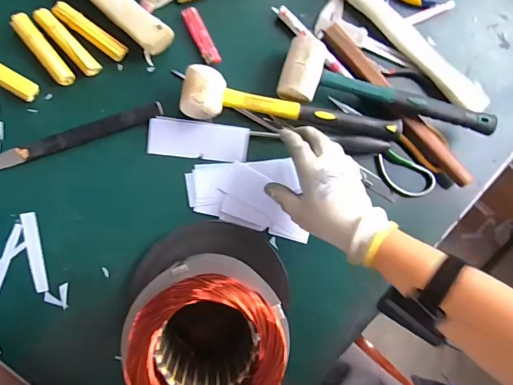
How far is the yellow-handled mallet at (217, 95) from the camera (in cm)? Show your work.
Endpoints: (181, 87), (396, 140)
Real span ≈ 28.4 cm
Apparent span = √((396 - 181)² + (140 - 87)²) = 221 px
Focal length ≈ 380 px
Distance from the camera = focal length · real span / apparent span = 380 · 28.4 / 221 = 48.8 cm
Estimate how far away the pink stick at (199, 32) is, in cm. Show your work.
Endpoints: (187, 7), (215, 64)
Real span ≈ 8.4 cm
Apparent span = √((215 - 187)² + (64 - 7)²) = 64 px
Distance from the camera = focal length · real span / apparent span = 380 · 8.4 / 64 = 49.9 cm
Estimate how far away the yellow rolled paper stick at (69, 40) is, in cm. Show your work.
Endpoints: (36, 9), (96, 74)
Real span ≈ 11.2 cm
Apparent span = √((96 - 36)² + (74 - 9)²) = 88 px
Distance from the camera = focal length · real span / apparent span = 380 · 11.2 / 88 = 48.4 cm
